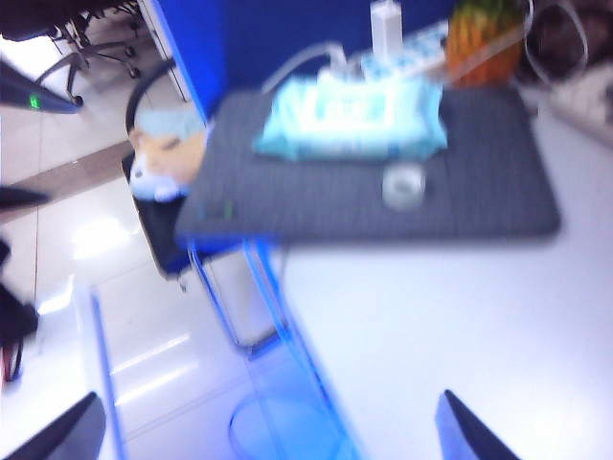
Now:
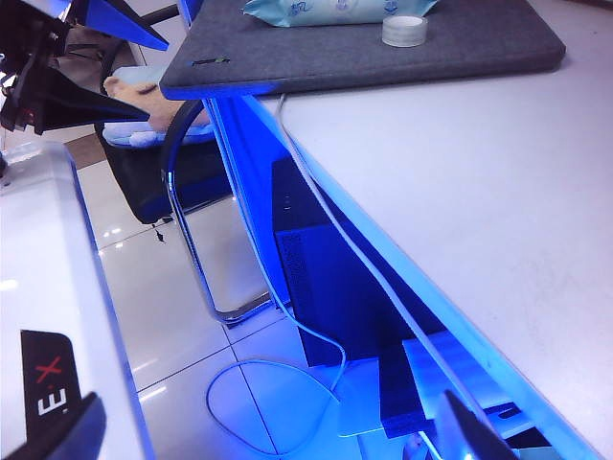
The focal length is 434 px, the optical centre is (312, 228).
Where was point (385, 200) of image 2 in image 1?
[368, 423]
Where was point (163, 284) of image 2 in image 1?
[189, 309]
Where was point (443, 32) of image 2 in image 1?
[442, 189]
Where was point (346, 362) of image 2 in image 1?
hidden
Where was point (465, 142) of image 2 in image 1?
[449, 348]
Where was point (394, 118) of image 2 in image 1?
[386, 300]
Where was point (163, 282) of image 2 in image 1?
[189, 307]
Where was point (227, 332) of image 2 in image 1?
[248, 364]
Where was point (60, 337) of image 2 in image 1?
out of view
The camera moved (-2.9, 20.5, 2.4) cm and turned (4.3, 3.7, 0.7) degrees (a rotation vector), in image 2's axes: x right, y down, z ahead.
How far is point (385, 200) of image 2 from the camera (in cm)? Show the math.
Match in image 1: (368, 423)
Lens distortion: small
Corrected for the turn = (368, 423) rotated by (-4.3, -3.7, -0.7) degrees = (344, 462)
Parallax in y = 462 − 200 = 262 px
Pixels from centre = 462 − 228 = 234 px
Depth = (focal length × move down − pixels from centre × move ahead) / parallax = (434 × 20.5 − 234 × 2.4) / 262 = (8897 − 561.6) / 262 = 8335.4 / 262 = 31.8 cm
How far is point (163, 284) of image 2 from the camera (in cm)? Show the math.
Match in image 1: (189, 309)
Lens distortion: small
Corrected for the turn = (189, 309) rotated by (-4.3, -3.7, -0.7) degrees = (157, 347)
Parallax in y = 347 − 284 = 63 px
Pixels from centre = 347 − 228 = 119 px
Depth = (focal length × move down − pixels from centre × move ahead) / parallax = (434 × 20.5 − 119 × 2.4) / 63 = (8897 − 285.6) / 63 = 8611.4 / 63 = 136.7 cm
